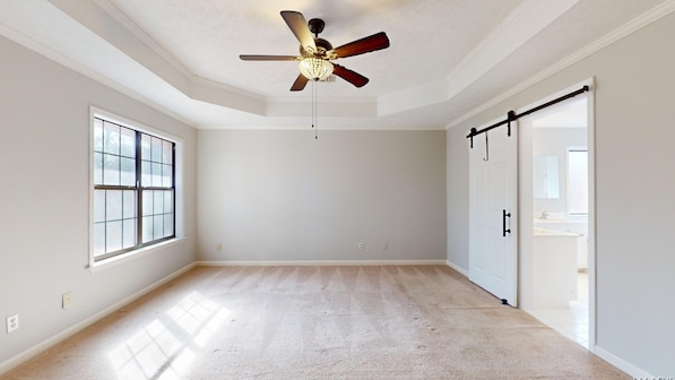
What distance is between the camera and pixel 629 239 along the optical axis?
6.79 ft

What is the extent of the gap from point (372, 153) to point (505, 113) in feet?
7.07

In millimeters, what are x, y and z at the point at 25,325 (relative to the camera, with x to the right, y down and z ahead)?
(-2442, 1057, 2147)

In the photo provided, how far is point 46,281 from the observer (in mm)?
2313

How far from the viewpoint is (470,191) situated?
4.20 meters

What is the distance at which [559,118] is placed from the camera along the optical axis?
459 centimetres

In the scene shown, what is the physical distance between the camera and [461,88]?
3.30 metres

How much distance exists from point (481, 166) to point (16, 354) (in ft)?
16.6

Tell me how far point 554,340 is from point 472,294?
1118mm

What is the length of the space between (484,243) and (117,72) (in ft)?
15.5

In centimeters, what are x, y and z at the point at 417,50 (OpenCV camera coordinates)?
(80, -141, 285)

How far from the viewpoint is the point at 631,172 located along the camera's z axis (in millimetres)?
2050

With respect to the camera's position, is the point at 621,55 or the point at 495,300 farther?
the point at 495,300

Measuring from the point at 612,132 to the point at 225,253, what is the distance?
517 centimetres

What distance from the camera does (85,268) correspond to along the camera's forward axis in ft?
8.77

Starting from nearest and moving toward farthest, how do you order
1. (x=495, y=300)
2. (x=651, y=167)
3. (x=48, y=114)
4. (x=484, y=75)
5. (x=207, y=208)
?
(x=651, y=167), (x=48, y=114), (x=484, y=75), (x=495, y=300), (x=207, y=208)

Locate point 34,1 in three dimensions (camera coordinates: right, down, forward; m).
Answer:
(-1.86, -1.15, 1.69)

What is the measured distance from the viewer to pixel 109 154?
3.11m

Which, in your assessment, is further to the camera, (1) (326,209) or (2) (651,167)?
(1) (326,209)

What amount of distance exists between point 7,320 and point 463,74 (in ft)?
15.3

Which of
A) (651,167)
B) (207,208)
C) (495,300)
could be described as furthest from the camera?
(207,208)

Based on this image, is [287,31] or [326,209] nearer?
[287,31]

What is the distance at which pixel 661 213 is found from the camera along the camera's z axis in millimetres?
1878
